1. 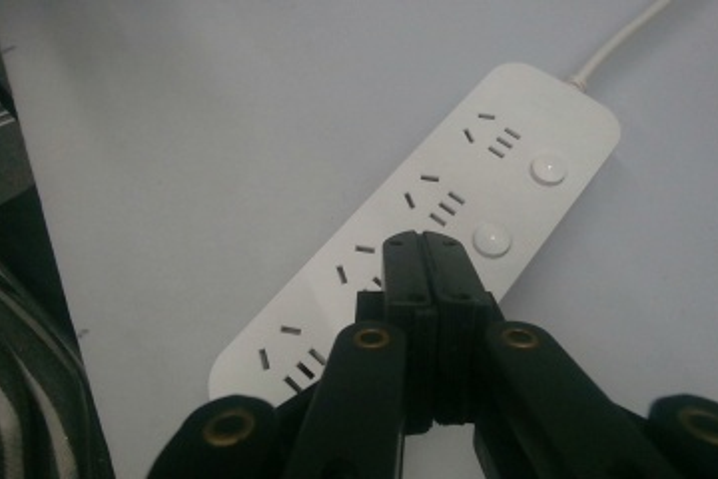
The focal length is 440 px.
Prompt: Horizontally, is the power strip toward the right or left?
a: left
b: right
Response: b

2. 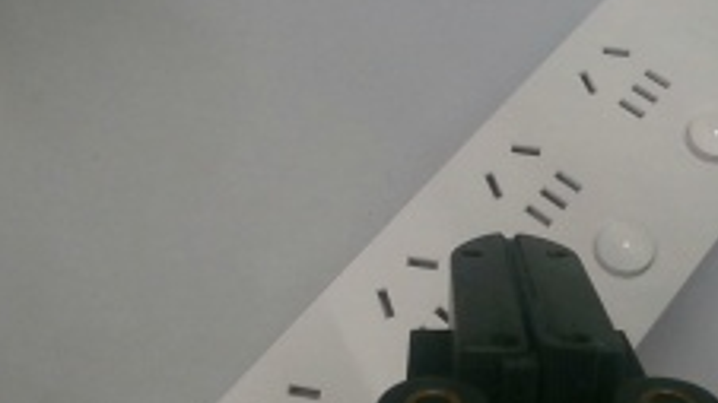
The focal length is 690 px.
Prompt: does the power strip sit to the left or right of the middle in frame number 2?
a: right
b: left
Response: a

